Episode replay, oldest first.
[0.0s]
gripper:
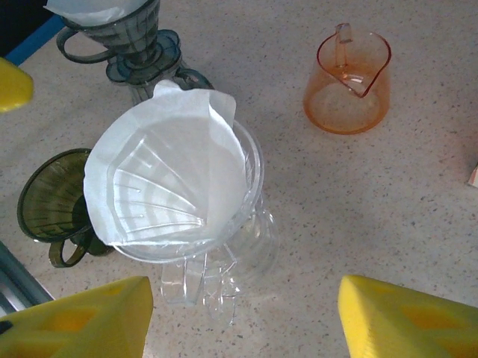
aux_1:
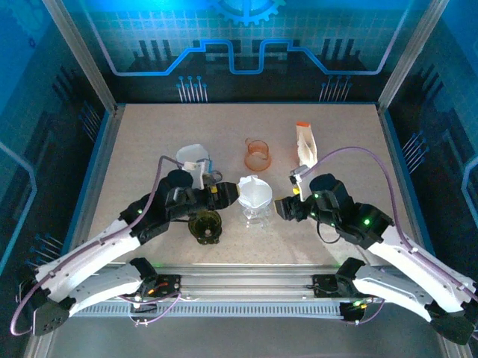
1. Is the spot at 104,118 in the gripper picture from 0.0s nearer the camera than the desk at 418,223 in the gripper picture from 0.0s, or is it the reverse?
the desk at 418,223 in the gripper picture from 0.0s
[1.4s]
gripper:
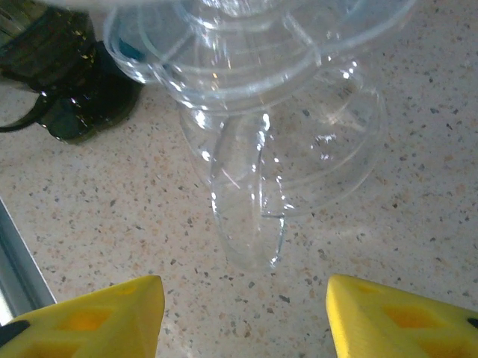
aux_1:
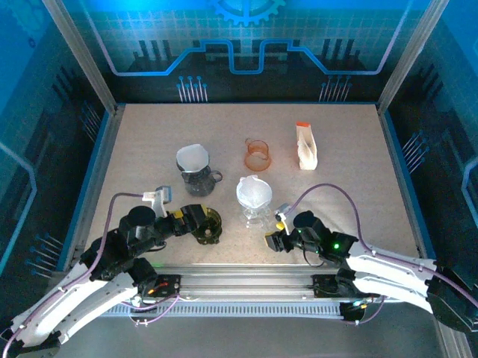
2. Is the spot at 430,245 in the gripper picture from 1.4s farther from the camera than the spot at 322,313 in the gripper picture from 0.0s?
no
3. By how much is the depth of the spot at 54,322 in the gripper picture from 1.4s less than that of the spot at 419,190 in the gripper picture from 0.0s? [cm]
25.2 centimeters
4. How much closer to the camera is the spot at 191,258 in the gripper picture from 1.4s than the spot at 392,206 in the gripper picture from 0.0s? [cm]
15.1 centimeters
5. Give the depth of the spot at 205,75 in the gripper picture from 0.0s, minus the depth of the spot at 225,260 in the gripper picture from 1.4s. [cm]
29.8 centimeters
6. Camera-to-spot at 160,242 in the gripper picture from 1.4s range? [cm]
17.1 centimeters
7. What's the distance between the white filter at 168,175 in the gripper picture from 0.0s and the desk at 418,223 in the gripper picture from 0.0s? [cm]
26.1 centimeters
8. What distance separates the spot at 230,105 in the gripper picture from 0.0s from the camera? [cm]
17.8 centimeters
